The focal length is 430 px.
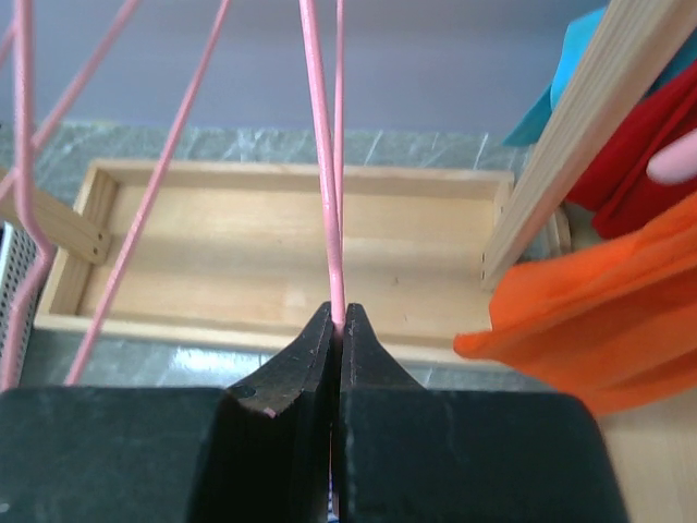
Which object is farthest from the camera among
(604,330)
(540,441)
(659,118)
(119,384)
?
(119,384)

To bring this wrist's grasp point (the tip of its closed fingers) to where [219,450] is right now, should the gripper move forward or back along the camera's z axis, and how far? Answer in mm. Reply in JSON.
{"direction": "back", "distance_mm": 116}

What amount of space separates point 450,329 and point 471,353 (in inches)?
6.57

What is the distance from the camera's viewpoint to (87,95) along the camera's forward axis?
2.050 feet

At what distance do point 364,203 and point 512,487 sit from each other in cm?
55.6

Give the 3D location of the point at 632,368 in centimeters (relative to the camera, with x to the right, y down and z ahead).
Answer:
(16.8, 6.7, 25.8)

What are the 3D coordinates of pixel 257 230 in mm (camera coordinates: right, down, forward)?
(-134, -39, 579)

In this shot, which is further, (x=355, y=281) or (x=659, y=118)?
(x=355, y=281)

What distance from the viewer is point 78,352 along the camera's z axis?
548mm

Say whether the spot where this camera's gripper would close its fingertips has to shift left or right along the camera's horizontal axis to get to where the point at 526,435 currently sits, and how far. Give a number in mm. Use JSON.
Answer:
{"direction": "right", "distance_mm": 18}

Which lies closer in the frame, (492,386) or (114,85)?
(492,386)

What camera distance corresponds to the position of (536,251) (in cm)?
52.4

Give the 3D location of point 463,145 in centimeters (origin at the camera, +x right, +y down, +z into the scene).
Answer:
(15.1, -16.1, 60.3)

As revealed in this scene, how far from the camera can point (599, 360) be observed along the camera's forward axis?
0.278 meters

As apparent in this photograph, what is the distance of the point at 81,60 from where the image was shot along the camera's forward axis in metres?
0.560

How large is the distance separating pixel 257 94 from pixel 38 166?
37.6 cm

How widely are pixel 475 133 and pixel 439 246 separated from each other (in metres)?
0.185

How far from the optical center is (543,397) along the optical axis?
3.4cm

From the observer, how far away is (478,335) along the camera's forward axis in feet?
1.076

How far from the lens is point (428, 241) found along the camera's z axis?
0.551 meters

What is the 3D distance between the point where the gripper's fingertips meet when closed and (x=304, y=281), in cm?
40.4

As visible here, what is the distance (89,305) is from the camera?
1.852 ft

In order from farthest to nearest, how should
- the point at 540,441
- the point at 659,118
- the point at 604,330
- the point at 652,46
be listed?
the point at 659,118
the point at 604,330
the point at 652,46
the point at 540,441

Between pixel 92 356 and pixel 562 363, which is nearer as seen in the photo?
pixel 562 363

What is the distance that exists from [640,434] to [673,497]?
62mm

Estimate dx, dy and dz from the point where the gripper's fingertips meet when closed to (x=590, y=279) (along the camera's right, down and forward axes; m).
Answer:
(0.126, -0.008, 0.070)
